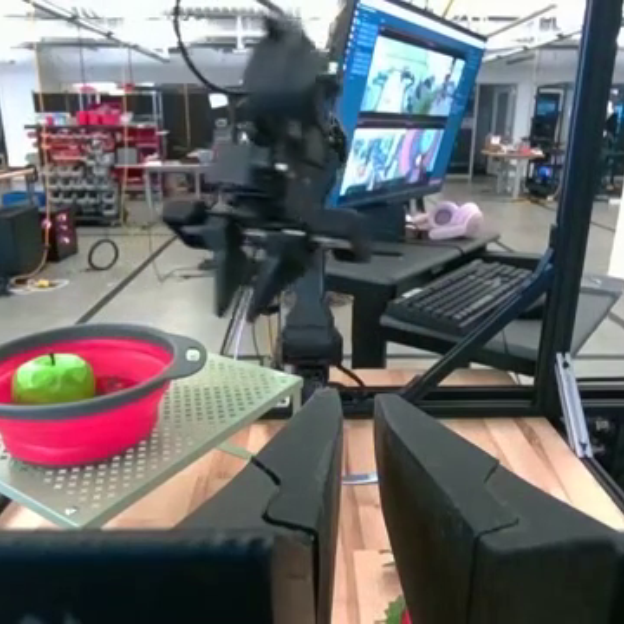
Input: What horizontal-and-vertical displacement aligns the gripper with the red colander @ (80, 432)? Measure in cm.
Output: Left: 18 centimeters, down: 17 centimeters
Input: Is the red colander @ (80, 432) still farther away than 11 centimeters along the line the tool tip is pointing? Return a boolean.
Output: True
